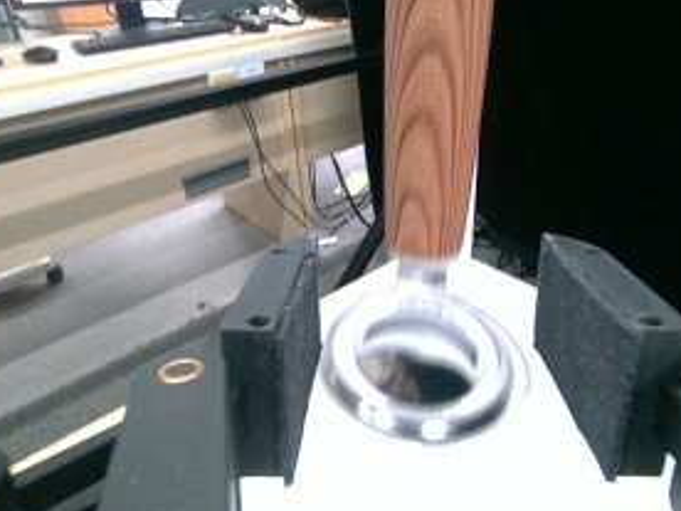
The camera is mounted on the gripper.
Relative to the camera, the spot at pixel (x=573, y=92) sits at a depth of 3 feet.
